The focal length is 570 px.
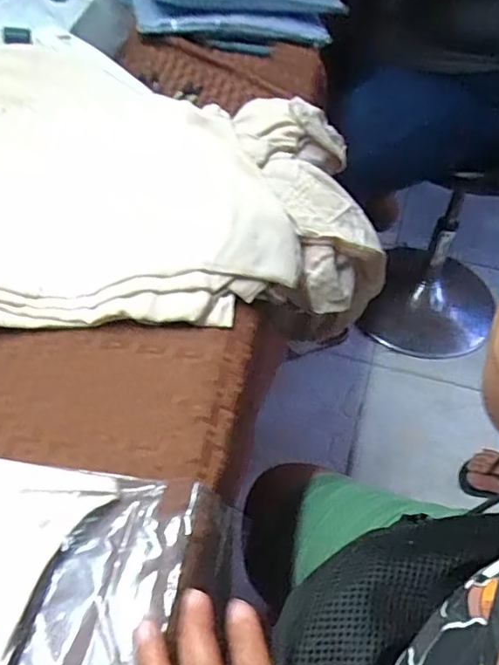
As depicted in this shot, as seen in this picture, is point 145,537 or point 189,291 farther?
point 189,291

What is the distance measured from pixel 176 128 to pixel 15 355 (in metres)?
0.241

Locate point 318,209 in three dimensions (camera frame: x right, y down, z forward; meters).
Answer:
(0.058, -0.102, 0.483)

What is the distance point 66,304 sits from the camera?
418mm

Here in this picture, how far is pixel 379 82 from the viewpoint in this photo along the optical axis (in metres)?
1.033

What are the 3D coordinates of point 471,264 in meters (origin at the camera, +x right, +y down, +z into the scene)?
(0.615, -0.186, 1.565)

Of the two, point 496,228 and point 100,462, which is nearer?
point 100,462

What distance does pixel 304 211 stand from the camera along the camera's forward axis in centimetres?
47.7

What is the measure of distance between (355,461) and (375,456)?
4.5cm

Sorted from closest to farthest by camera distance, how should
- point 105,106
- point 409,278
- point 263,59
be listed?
point 105,106, point 263,59, point 409,278

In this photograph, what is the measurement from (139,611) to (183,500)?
0.208 ft

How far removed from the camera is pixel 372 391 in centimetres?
126.5

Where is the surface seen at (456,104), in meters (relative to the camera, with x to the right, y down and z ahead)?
(0.363, -0.397, 1.010)

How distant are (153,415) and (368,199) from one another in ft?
3.916

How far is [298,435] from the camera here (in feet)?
3.834

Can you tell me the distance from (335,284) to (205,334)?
0.135 metres

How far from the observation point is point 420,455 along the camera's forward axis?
1168mm

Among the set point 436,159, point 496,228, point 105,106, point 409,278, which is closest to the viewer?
point 105,106

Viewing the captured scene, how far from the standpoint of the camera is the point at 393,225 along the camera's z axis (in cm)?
154.4

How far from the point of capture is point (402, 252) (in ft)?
5.412

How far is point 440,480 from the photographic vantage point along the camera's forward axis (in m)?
1.132

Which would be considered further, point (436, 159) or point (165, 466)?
point (436, 159)

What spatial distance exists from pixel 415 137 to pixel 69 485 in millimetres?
1002
